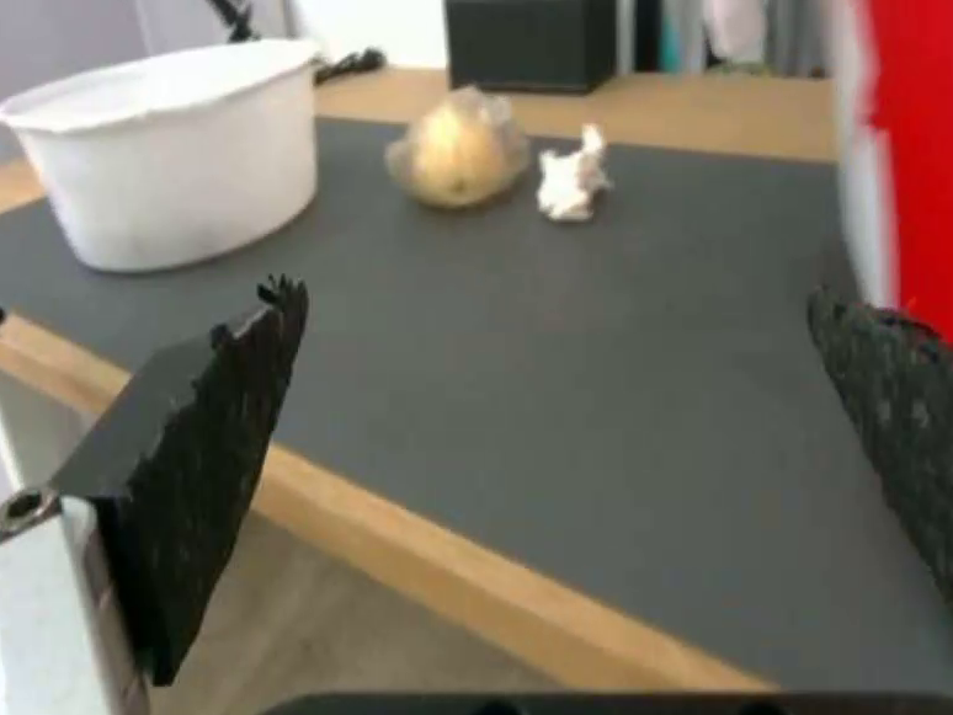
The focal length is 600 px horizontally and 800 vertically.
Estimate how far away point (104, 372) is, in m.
0.326
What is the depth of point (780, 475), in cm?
24.1
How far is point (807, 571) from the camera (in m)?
0.208
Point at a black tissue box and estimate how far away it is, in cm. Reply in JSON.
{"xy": [534, 39], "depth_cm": 73.0}
